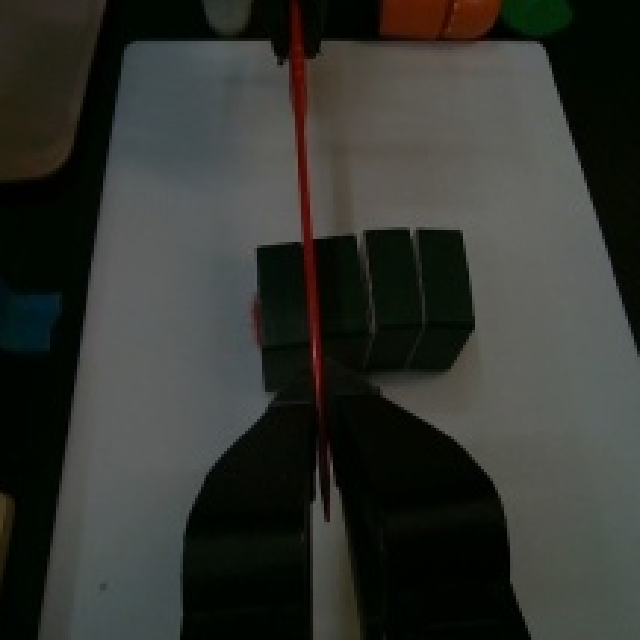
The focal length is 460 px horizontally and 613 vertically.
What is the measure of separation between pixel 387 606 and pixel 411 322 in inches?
4.48

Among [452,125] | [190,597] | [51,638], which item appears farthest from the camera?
[452,125]

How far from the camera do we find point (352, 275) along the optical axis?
0.607 feet

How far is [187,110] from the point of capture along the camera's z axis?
261 millimetres

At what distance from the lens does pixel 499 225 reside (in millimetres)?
244

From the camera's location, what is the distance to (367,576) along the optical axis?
4.17 inches

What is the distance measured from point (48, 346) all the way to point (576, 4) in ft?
1.195

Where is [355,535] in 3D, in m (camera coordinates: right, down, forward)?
(0.009, 0.040, 0.113)

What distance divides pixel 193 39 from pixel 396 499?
0.901ft

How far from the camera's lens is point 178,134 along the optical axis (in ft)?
0.835

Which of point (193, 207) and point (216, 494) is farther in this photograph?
point (193, 207)

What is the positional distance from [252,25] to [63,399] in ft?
0.667

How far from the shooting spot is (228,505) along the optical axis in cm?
7.5

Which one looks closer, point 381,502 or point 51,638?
point 381,502

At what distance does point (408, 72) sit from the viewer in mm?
281

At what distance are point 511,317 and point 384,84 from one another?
0.427 ft

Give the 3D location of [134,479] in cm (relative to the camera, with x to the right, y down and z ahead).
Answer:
(-7.8, 5.0, 18.8)

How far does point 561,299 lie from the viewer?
23.0cm

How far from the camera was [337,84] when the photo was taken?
27.4 cm

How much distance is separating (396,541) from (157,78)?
26.3 centimetres

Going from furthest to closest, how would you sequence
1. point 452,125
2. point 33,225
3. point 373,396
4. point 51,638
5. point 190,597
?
point 452,125 > point 33,225 > point 51,638 > point 373,396 > point 190,597

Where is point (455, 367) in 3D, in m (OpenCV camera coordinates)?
(0.063, 0.017, 0.214)

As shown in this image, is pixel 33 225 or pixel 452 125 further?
pixel 452 125
